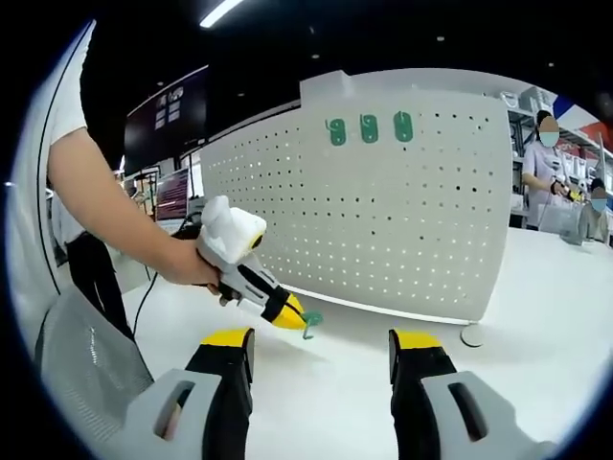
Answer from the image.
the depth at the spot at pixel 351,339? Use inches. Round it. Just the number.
12
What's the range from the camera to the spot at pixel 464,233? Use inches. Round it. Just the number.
9
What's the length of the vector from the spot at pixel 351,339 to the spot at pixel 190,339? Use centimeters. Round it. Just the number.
29
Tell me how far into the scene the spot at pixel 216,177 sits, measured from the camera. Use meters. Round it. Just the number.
0.49
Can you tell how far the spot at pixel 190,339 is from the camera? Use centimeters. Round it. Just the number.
28
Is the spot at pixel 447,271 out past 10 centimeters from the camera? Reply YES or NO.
YES
